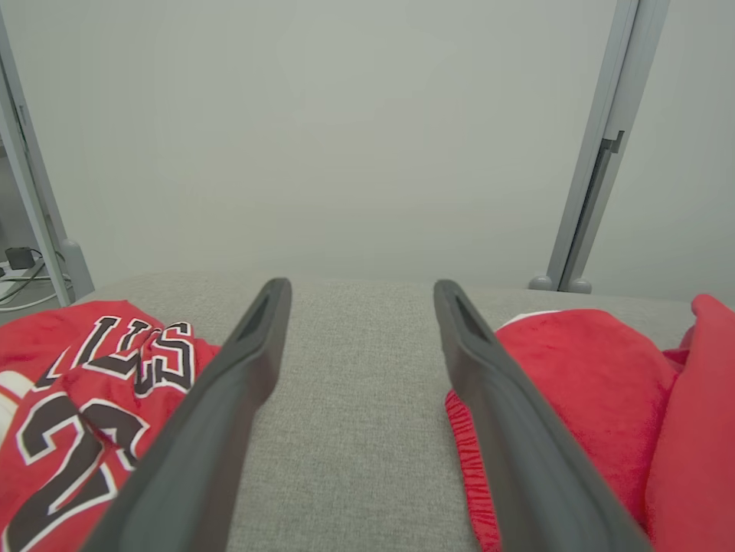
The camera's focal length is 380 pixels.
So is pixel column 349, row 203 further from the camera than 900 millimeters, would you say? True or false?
False

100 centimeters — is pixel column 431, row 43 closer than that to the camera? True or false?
True

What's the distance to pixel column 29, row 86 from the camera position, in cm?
About 64 centimeters

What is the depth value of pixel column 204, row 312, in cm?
About 36 centimeters

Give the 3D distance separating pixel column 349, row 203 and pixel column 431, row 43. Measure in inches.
About 11 inches

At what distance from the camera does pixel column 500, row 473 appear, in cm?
About 7 centimeters

